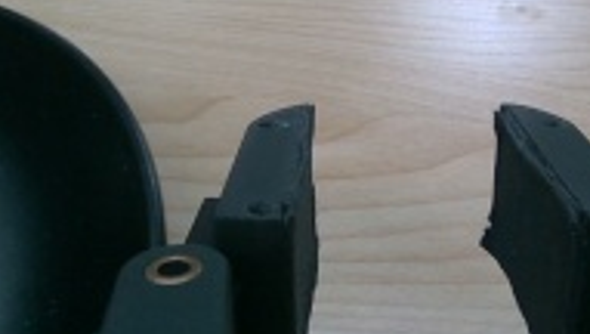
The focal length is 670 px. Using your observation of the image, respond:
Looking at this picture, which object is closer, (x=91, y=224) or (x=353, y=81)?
(x=91, y=224)

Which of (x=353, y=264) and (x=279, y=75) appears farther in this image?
(x=279, y=75)

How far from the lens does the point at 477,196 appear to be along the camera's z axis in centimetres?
19.8

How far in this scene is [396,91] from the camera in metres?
0.23

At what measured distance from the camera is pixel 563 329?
0.08 m

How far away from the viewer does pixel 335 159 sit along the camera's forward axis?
21.1 centimetres

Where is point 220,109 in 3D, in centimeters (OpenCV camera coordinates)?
(-2.4, -1.9, 22.7)

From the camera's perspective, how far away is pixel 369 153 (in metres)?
0.21

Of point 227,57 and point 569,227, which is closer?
point 569,227

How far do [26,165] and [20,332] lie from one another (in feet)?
0.16

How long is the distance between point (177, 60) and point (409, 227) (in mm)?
106

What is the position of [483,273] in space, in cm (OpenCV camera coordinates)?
(5.2, 2.9, 18.2)

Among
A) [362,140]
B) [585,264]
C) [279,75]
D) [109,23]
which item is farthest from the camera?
[109,23]

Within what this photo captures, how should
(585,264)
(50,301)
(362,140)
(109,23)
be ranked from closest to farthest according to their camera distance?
(585,264), (50,301), (362,140), (109,23)

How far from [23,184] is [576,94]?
0.18m

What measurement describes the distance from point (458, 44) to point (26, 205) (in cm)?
15.2

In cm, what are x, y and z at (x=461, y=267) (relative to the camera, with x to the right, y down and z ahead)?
(4.6, 2.8, 18.4)

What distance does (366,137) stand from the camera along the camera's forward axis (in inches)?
8.47

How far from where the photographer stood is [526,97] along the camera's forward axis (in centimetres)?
22.2

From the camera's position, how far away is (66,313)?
172 millimetres

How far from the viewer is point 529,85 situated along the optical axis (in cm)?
22.5

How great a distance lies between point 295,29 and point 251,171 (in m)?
0.17

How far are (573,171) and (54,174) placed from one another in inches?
5.91
